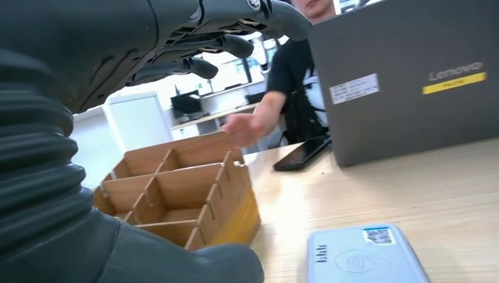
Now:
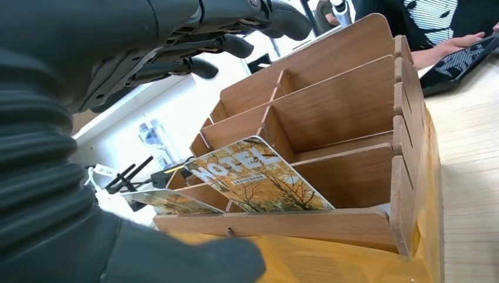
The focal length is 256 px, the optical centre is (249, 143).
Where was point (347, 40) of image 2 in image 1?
[211, 141]
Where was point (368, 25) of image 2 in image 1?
[220, 137]
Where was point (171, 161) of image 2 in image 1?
hidden
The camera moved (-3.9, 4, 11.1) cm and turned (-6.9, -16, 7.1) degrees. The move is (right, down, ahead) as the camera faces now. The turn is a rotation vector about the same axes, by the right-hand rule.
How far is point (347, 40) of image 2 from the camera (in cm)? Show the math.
Match in image 1: (211, 141)
Lens distortion: small
With the camera's turn undone = (211, 141) rotated by (6.9, 16, -7.1) degrees = (281, 110)
Disparity in y = 110 - 40 = 70 px
Pixels from centre = 110 - 143 = -33 px
Depth = (focal length * move down - pixels from centre * move ahead) / disparity = (256 * 4 - (-33) * 11.1) / 70 = (1024 - (-366.3)) / 70 = 1390.3 / 70 = 19.9 cm
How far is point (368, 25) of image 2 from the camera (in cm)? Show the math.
Match in image 1: (220, 137)
Lens distortion: small
With the camera's turn undone = (220, 137) rotated by (6.9, 16, -7.1) degrees = (289, 105)
Disparity in y = 105 - 25 = 80 px
Pixels from centre = 105 - 143 = -38 px
Depth = (focal length * move down - pixels from centre * move ahead) / disparity = (256 * 4 - (-38) * 11.1) / 80 = (1024 - (-421.8)) / 80 = 1445.8 / 80 = 18.1 cm
